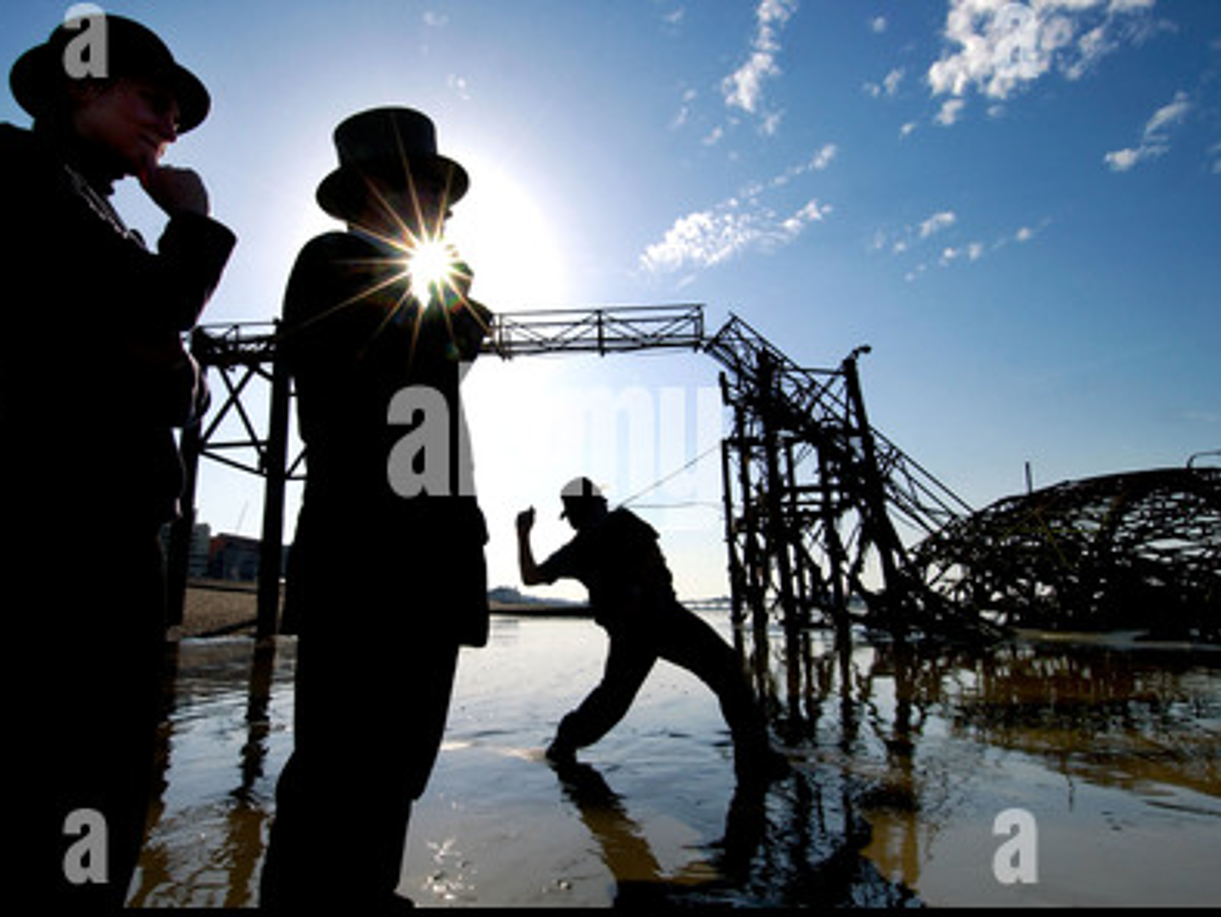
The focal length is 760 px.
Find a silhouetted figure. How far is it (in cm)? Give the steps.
Location: (379, 512)
Endpoints: (348, 909), (398, 109)
Apparent size = √((398 - 348)² + (909 - 109)²) = 802 px
Actual size ≈ 160.0 cm
Distance = focal length × actual size / apparent size = 760 × 160.0 / 802 = 151.6 cm
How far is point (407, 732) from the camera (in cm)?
144.6
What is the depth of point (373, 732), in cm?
141.3
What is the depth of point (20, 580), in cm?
111.6
